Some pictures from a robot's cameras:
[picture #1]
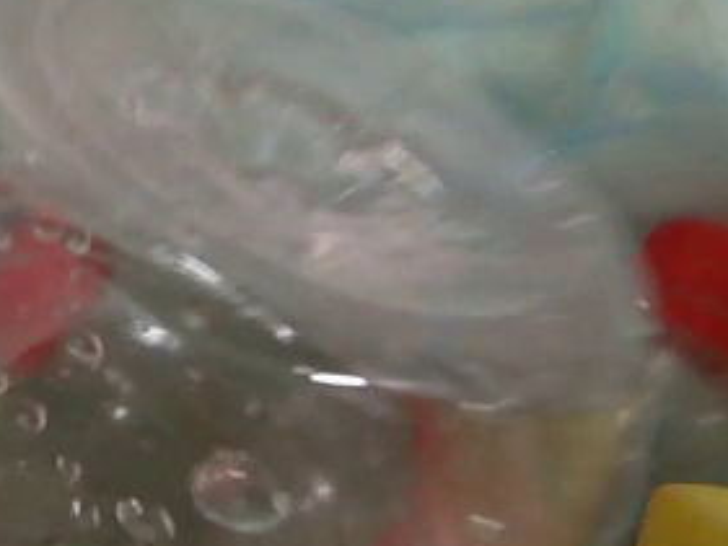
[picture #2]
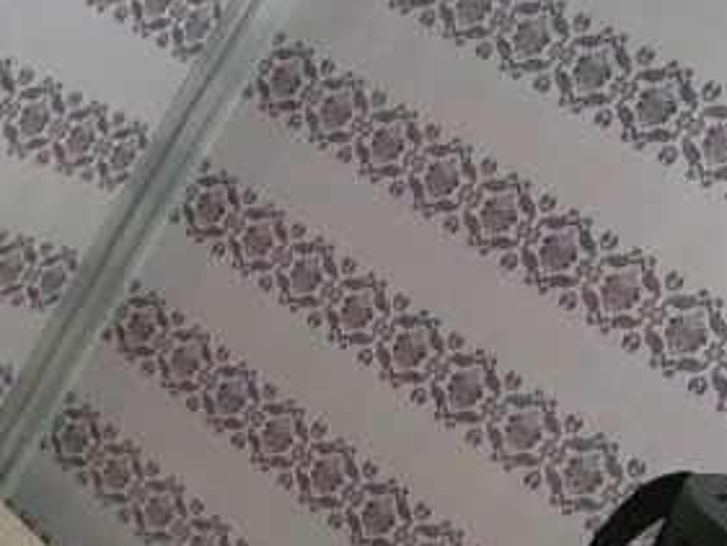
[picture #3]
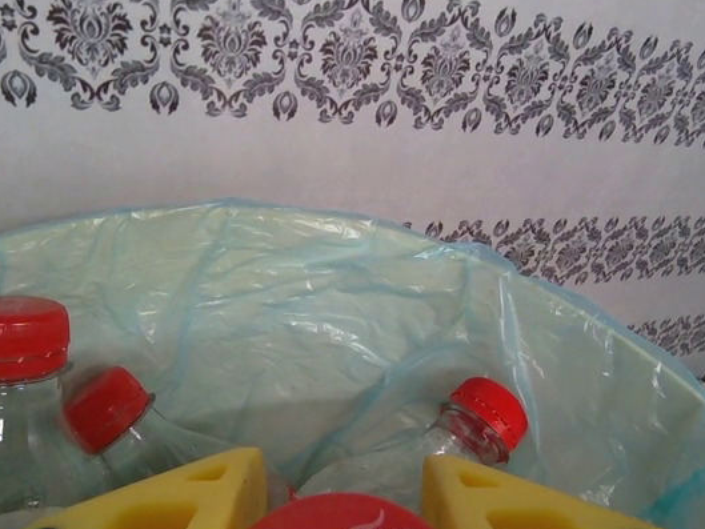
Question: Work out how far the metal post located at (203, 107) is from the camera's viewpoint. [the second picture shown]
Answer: ~957 millimeters

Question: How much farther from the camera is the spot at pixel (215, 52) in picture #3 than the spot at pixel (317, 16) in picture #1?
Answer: 82 millimeters

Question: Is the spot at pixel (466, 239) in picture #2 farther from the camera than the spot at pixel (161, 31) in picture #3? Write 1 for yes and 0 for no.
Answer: 1

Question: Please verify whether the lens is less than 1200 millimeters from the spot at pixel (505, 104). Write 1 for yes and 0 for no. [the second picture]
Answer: 1

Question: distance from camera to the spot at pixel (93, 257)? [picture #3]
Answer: ~179 millimeters

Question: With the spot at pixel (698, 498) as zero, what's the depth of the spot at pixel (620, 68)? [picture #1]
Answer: ~57 millimeters

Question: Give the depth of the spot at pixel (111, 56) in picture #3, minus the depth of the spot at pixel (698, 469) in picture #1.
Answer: 53 millimeters

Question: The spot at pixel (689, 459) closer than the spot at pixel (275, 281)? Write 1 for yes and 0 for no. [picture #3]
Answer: 1

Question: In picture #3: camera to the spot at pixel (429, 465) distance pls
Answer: ~88 millimeters

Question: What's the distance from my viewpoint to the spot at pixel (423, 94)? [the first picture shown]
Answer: ~166 millimeters

